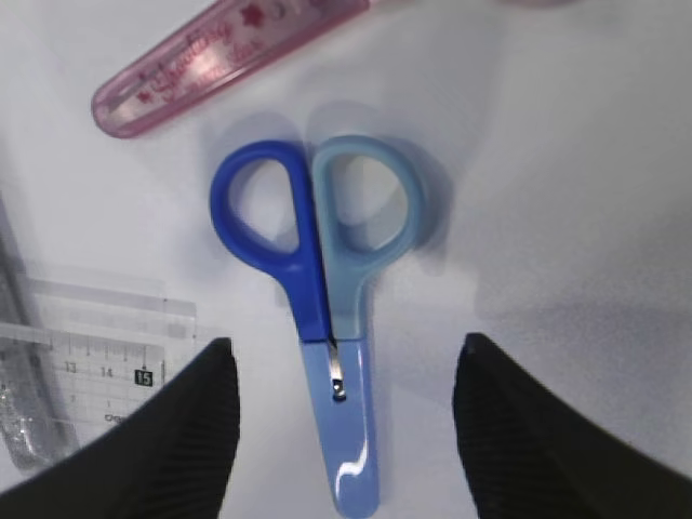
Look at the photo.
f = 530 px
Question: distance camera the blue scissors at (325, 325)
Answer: 14.3 centimetres.

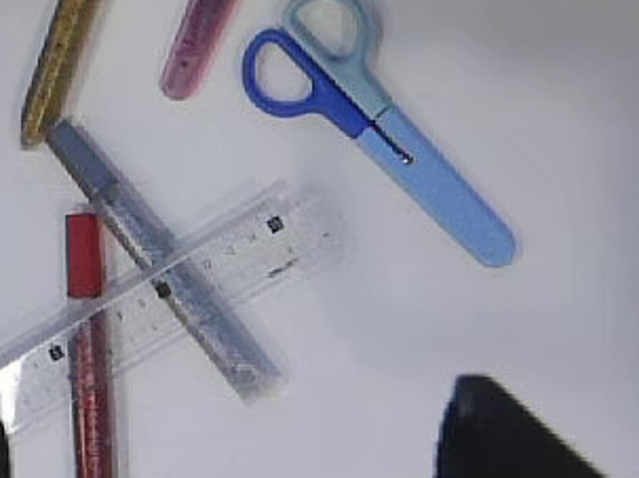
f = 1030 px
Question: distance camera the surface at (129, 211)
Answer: 39.6 centimetres.

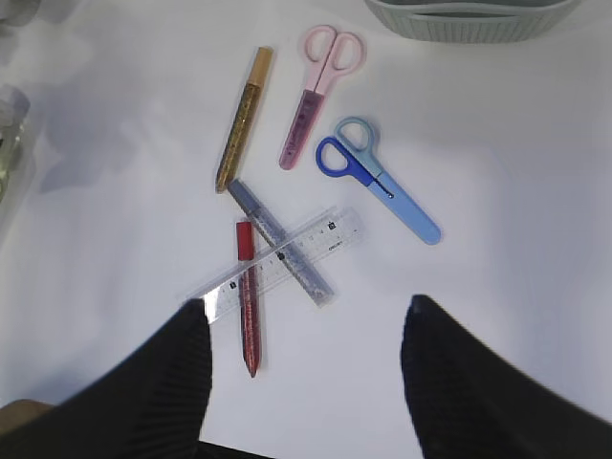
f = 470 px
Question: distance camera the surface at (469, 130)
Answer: 36.3 centimetres.

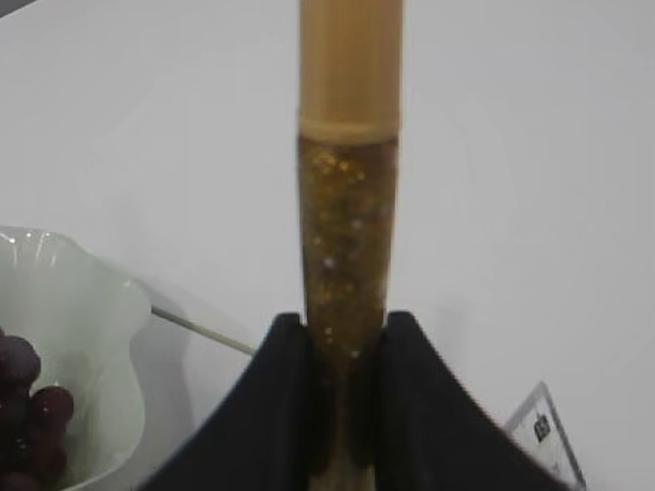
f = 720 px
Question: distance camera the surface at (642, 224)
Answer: 42.1 centimetres.

